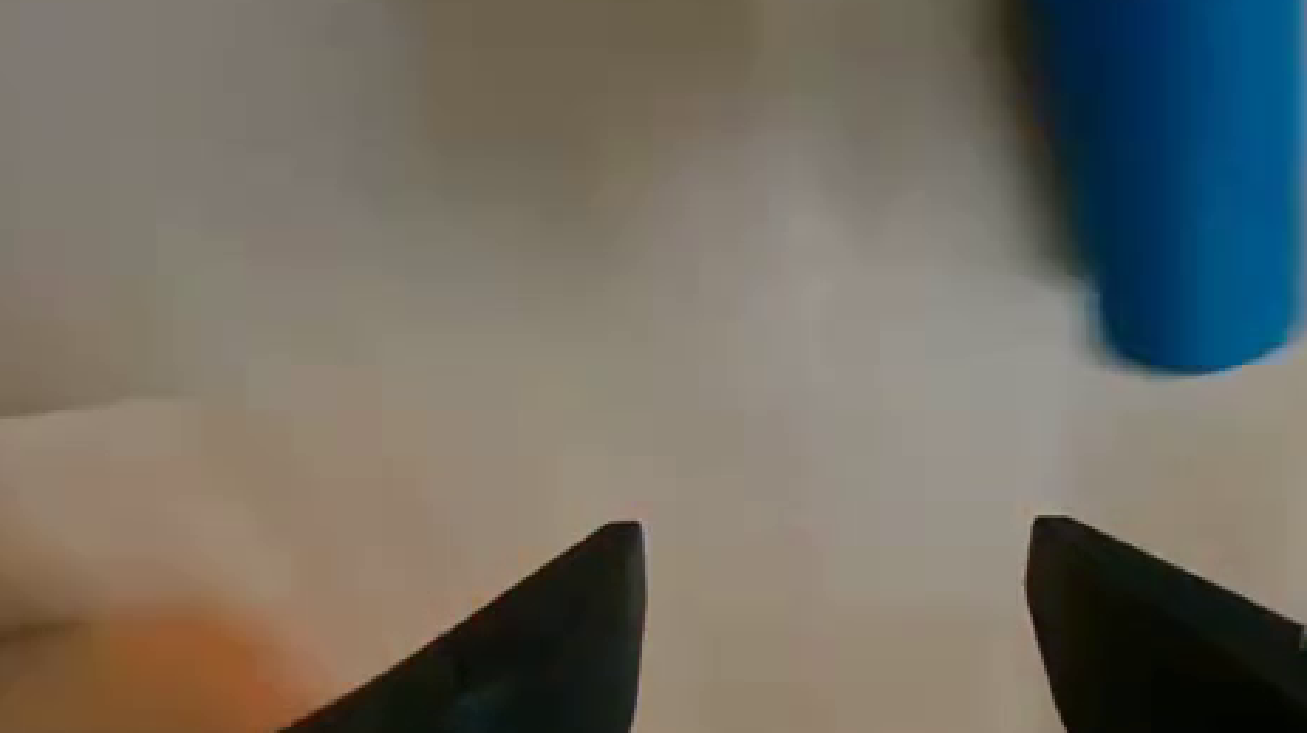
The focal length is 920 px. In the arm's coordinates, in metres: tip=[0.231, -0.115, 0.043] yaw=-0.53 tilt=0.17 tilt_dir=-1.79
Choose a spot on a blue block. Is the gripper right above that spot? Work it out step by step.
Blue block: at (1169, 142)
Spot straight below the gripper: (789, 373)
Gap right in the picture ≈ 0.040 m
Gap up in the picture ≈ 0.046 m
Picture right, in the arm's axes = (cos(yaw), sin(yaw)) = (cos(-0.53), sin(-0.53)) = (0.863, -0.506)
Picture up, in the arm's axes = (-sin(yaw), cos(yaw)) = (0.506, 0.863)
Move = gap right × picture right + gap up × picture up = 0.040 × (0.863, -0.506) + 0.046 × (0.506, 0.863) = (0.058, 0.019) m
Goal = tip + move = (0.231, -0.115) + (0.058, 0.019) = (0.289, -0.096) m
Distance to move = √(0.058² + 0.019²) = 0.061 m
Lined up (within 0.02 m)? 0.061 ≥ 0.02, so no
